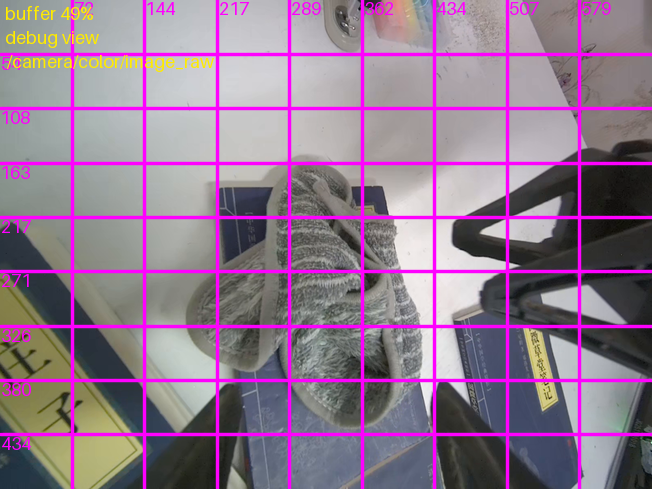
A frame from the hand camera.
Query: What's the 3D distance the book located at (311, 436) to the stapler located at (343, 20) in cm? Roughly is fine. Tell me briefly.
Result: Roughly 31 cm in a straight line.
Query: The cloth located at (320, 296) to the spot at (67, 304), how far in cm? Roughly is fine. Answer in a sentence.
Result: The distance is about 11 cm.
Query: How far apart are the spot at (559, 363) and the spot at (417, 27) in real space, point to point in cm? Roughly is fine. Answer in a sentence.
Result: My estimate is 39 cm.
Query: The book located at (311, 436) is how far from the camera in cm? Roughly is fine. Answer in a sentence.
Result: I'd estimate 18 cm.
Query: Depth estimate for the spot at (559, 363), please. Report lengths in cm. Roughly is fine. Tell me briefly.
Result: Maybe 31 cm.
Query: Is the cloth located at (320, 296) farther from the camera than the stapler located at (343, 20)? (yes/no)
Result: no
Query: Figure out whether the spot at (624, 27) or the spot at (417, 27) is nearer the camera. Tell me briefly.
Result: Going with the spot at (417, 27).
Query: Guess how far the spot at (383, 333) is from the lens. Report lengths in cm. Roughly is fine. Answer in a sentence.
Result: The camera is 16 cm from the spot at (383, 333).
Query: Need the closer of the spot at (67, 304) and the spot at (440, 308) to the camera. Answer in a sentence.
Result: It's the spot at (67, 304).
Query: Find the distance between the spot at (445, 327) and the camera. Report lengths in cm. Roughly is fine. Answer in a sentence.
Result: I'd say 24 cm.
